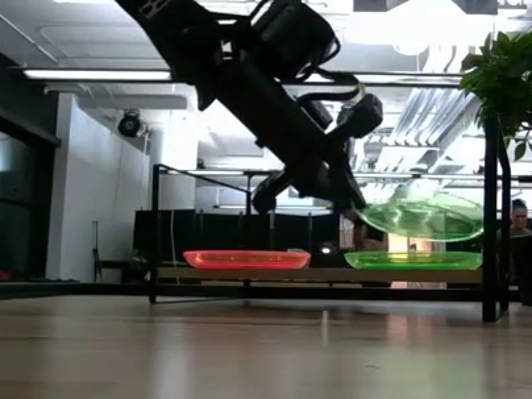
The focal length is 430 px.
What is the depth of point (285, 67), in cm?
44.7
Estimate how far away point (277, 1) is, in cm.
45.0
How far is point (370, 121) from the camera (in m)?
0.421
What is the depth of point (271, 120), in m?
0.434
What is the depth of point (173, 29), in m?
0.401
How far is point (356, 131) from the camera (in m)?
0.428
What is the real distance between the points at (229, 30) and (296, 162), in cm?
14.1
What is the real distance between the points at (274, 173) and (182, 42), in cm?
16.9
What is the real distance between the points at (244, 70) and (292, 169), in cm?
11.0
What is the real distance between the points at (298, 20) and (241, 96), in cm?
9.8
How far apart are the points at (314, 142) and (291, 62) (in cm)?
8.4
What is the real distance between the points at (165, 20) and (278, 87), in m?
0.121
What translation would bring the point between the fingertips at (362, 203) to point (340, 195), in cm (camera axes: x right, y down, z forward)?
-2.8, -0.7, -2.5
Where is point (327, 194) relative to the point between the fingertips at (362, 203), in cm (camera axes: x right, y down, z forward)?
-4.3, -0.8, -3.0
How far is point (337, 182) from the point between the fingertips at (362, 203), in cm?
5.7
